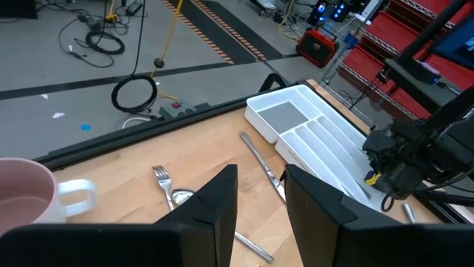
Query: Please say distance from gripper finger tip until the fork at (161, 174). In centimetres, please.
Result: 34.2cm
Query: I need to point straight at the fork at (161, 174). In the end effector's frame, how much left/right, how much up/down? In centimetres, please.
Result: left: 14.5cm, down: 15.0cm
